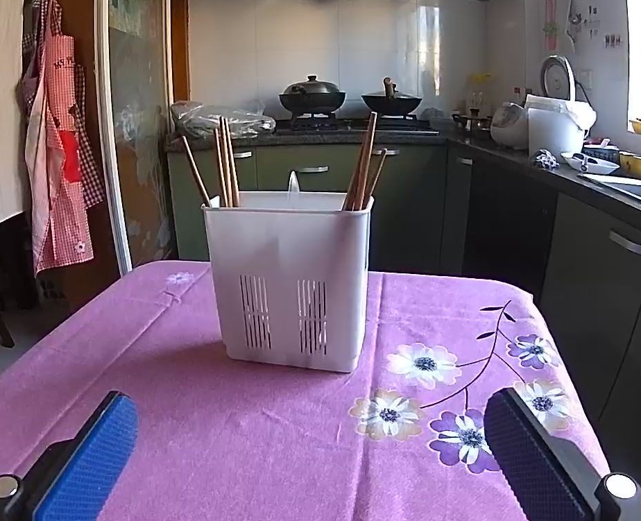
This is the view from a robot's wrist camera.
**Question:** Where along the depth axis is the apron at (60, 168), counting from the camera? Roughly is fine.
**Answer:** 1.15 m.

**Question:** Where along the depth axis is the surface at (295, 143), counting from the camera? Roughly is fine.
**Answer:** 1.84 m.

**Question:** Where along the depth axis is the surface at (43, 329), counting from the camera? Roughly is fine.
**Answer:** 1.78 m.

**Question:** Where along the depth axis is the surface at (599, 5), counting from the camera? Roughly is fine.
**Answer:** 1.28 m.

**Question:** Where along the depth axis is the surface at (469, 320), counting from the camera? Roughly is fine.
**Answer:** 0.48 m.

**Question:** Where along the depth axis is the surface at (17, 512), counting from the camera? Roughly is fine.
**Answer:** 0.06 m.

